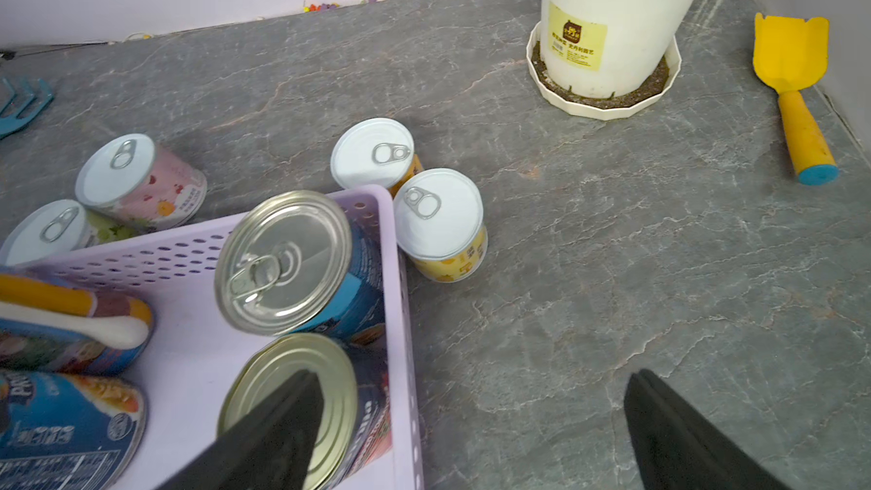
Relative to the gripper, the round silver pull-tab tins located at column 282, row 259 is on the left.
The gripper's remaining advance to be level with the round silver pull-tab tins located at column 282, row 259 is 10.2 centimetres.
